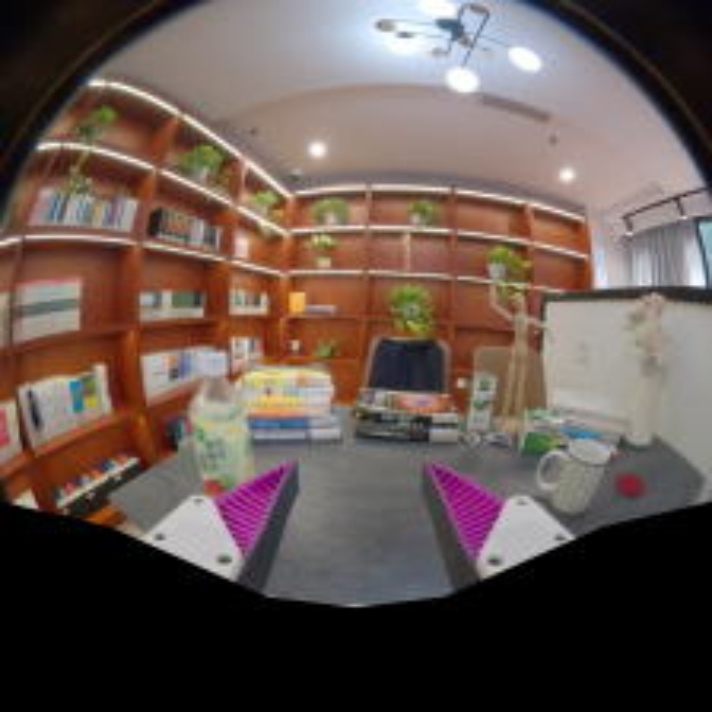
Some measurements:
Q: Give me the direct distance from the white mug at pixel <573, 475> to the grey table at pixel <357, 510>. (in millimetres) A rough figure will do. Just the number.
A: 298
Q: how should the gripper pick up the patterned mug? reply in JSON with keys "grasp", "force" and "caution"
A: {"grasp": "by the handle or around the body", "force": "gentle but firm", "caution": "keep it upright in case there is liquid inside"}
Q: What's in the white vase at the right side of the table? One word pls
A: Flowers
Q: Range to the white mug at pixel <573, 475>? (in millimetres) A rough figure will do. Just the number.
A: 255
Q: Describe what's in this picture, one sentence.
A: A gripper with purple ribbed fingers reaches over a grey table holding stacks of books, a bottle, a mug, a wooden mannequin and a vase, with wooden shelves of books and plants behind.
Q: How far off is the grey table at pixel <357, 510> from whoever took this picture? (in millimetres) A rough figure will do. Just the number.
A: 316
